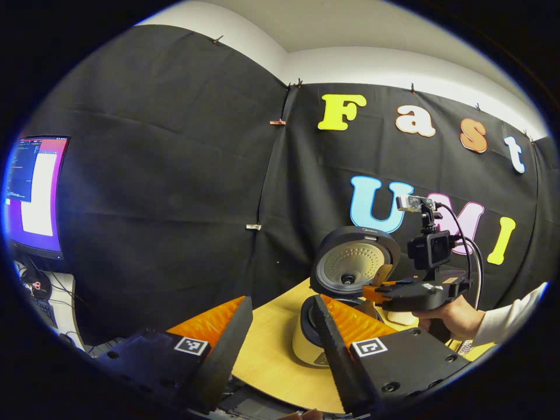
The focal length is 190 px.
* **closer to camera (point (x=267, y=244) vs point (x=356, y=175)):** point (x=356, y=175)
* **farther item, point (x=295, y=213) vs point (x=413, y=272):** point (x=295, y=213)
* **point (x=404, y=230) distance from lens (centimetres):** 79.5
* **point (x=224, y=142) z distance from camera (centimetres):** 82.7
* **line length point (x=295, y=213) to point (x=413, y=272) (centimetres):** 77.8
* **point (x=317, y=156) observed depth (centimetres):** 104.6
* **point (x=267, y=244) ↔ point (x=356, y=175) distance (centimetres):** 68.7
